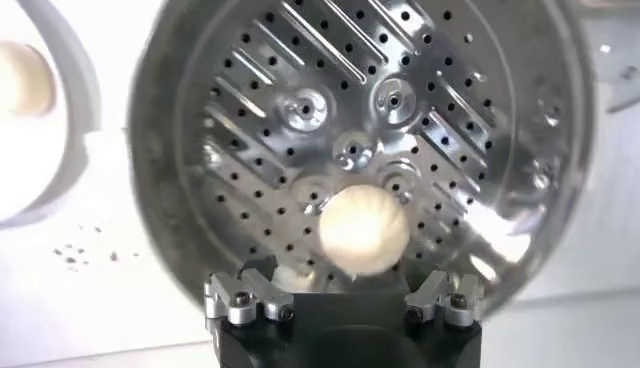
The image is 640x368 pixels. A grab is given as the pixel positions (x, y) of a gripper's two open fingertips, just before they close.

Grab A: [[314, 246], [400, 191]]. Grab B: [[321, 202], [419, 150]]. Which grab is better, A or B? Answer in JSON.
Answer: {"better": "A", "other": "slips"}

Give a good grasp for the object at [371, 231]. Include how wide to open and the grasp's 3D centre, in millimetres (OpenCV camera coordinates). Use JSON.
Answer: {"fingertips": [[312, 245], [410, 204]], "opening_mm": 90, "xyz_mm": [32, 33, 278]}

